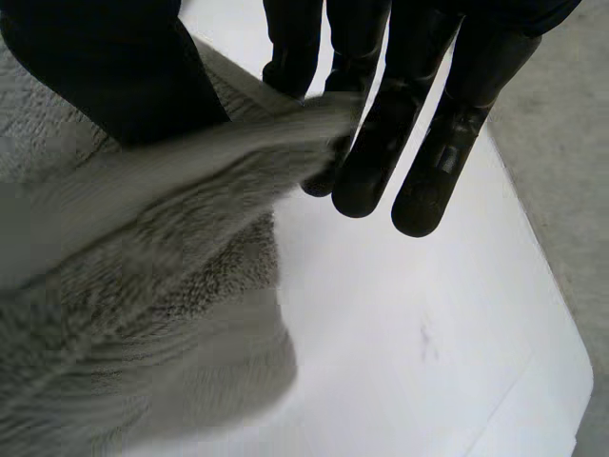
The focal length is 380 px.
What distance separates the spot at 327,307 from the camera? Looks like 29.5 centimetres.
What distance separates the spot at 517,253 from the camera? Looks like 55.0 centimetres.
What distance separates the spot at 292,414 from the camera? Looks like 24.9 centimetres.
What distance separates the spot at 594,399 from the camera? Looks like 61.6 centimetres.
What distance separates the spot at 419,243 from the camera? Looks like 39.7 centimetres.
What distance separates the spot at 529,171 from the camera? Looks like 60.7 centimetres.
